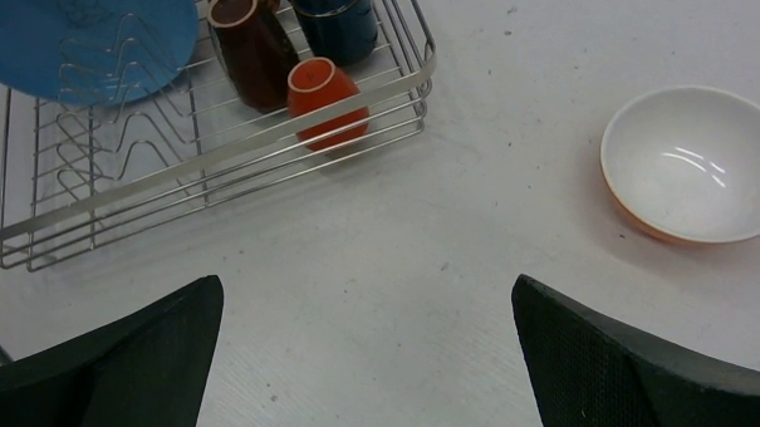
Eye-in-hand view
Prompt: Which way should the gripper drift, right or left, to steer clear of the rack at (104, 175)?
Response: Right

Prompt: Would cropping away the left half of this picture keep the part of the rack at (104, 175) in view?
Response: No

